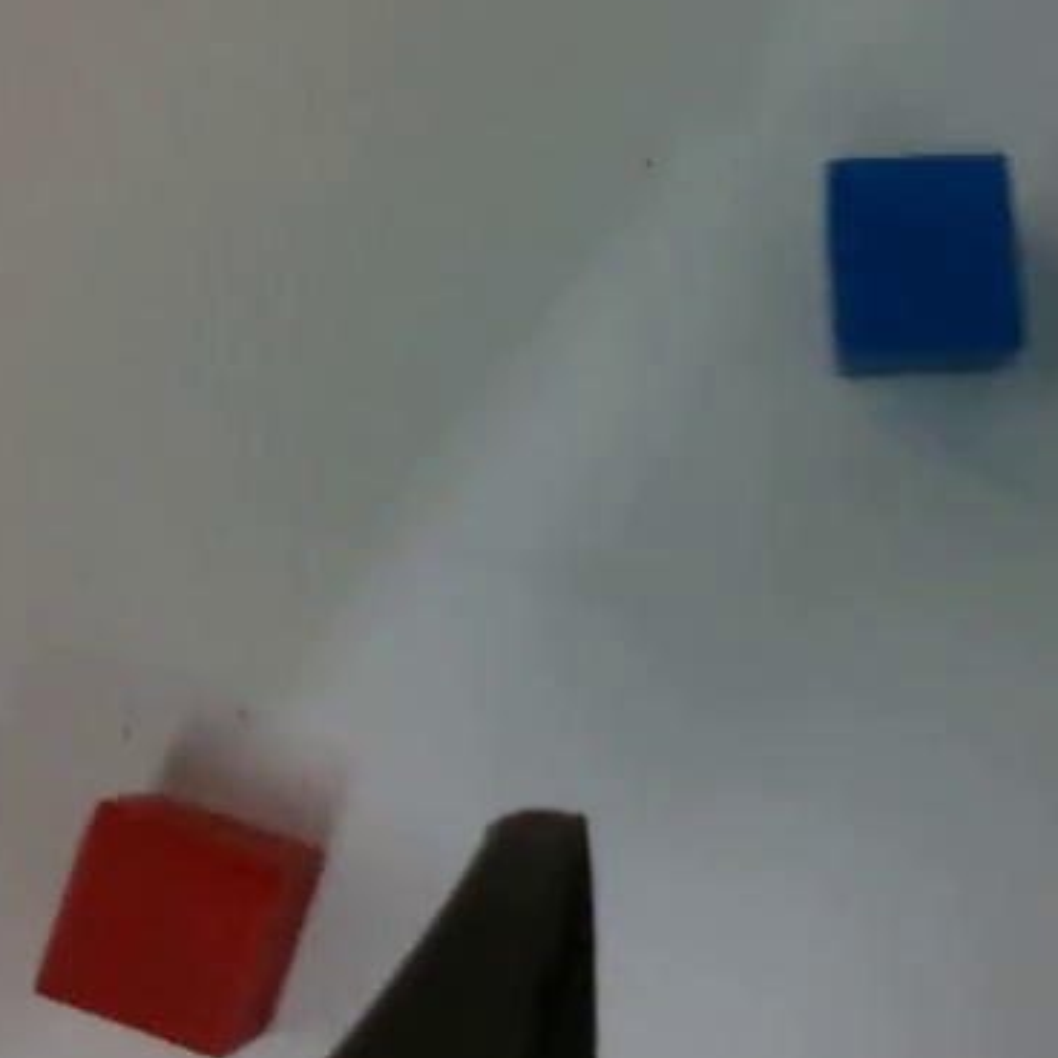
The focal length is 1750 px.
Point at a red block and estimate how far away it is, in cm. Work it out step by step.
Location: (176, 921)
Edges: (66, 884), (292, 960)
Size in the image = √((292 − 66)² + (960 − 884)²) = 238 px
Actual size ≈ 3.7 cm
Depth = focal length × actual size / size in the image = 1750 × 3.7 / 238 = 27.2 cm
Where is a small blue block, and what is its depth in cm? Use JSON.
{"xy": [921, 263], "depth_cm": 27.0}
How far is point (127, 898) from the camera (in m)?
0.256
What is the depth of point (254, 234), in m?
0.301
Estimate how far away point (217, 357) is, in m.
0.297
